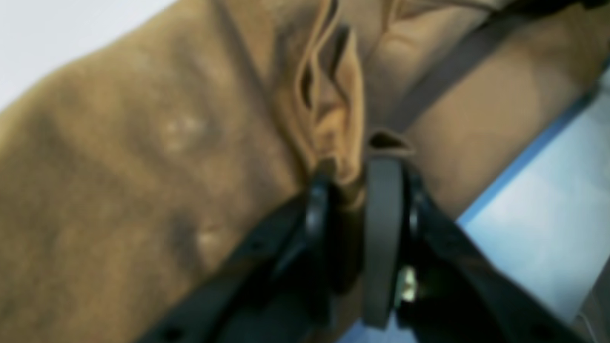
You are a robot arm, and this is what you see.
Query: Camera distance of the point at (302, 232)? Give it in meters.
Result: Around 0.096 m.
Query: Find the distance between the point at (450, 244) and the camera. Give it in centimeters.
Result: The depth is 8.3 cm.
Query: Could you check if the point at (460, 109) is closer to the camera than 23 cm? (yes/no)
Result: yes
